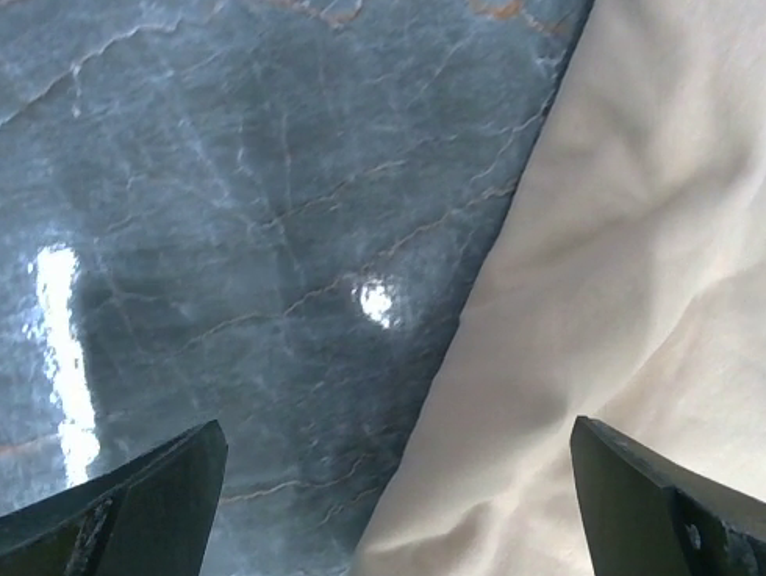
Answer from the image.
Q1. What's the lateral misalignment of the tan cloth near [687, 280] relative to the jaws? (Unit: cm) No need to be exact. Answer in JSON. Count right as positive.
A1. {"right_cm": 8}

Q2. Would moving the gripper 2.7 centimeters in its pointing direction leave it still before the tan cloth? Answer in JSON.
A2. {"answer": true}

